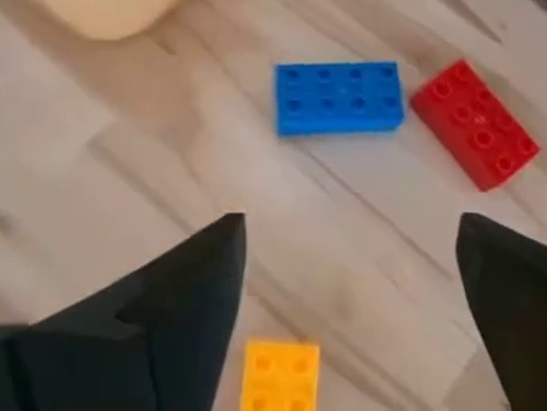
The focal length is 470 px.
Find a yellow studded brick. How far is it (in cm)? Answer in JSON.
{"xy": [280, 375], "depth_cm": 19.4}
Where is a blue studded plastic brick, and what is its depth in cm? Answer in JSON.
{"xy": [339, 98], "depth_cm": 23.1}
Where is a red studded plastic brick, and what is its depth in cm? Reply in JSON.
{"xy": [474, 122], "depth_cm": 23.5}
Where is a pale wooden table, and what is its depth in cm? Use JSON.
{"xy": [19, 167], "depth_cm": 22.6}
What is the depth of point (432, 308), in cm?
22.4
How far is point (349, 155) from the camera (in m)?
0.242
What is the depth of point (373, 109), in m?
0.231
